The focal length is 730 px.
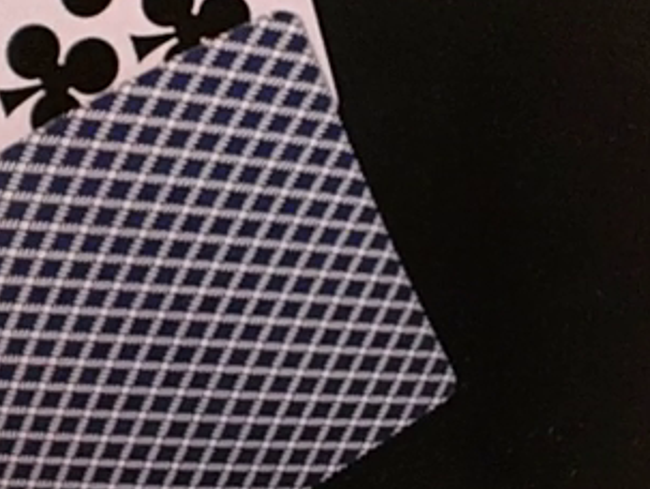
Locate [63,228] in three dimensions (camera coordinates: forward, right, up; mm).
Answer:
(88, -33, 2)

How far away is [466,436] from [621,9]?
0.075m

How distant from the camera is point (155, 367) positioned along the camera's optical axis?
3.74 inches

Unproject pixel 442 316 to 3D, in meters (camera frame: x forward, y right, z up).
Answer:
(0.108, 0.018, -0.011)

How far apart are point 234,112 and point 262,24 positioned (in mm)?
12

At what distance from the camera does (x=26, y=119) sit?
3.32 inches

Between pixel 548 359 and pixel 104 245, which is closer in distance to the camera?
pixel 104 245

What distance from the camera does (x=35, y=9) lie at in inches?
3.24

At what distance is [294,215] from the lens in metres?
0.098

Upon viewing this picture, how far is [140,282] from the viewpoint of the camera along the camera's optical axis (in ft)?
0.303

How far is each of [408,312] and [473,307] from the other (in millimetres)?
11

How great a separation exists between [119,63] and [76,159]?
0.042 ft

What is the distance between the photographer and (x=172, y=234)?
0.304ft

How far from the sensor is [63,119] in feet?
0.281

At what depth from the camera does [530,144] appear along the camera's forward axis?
10.8cm

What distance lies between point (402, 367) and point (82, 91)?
59 mm

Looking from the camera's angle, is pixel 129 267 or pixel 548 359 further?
pixel 548 359

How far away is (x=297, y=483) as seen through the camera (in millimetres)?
104

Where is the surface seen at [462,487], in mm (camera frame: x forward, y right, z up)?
(114, 22, -40)

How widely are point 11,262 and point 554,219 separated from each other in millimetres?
80

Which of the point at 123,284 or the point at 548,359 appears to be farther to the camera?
the point at 548,359
